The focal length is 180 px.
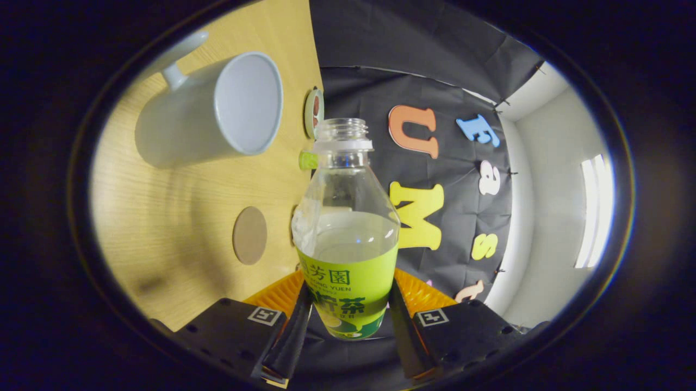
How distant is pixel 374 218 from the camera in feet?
0.29

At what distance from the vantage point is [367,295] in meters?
0.09

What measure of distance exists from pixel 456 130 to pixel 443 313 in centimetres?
108.1

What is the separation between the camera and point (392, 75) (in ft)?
2.42

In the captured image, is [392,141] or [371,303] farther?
[392,141]

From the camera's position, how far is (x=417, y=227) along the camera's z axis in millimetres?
778

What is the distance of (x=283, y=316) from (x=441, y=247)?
35.98 inches

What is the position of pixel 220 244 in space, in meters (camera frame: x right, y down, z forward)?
(-0.174, 0.068, 0.173)

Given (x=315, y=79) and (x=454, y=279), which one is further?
(x=454, y=279)

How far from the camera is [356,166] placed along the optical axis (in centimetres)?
9.3

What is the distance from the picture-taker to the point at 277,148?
343mm

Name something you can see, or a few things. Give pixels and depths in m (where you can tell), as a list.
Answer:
- small round disc (313,113)
- clear plastic bottle (347,228)
- little green cap (308,161): 0.491 m
- white mug (209,111)
- round brown coaster (249,235): 0.247 m
- wooden table (179,217)

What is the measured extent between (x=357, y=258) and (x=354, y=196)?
0.04 meters

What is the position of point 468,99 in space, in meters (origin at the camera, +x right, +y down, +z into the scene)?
(0.824, -0.820, 0.825)

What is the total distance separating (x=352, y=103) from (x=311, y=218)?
0.83 meters

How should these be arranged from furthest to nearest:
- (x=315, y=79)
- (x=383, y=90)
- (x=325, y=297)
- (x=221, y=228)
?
(x=383, y=90) → (x=315, y=79) → (x=221, y=228) → (x=325, y=297)

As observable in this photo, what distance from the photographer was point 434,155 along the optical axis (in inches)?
31.25

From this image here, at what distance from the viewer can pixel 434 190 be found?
79.2 centimetres
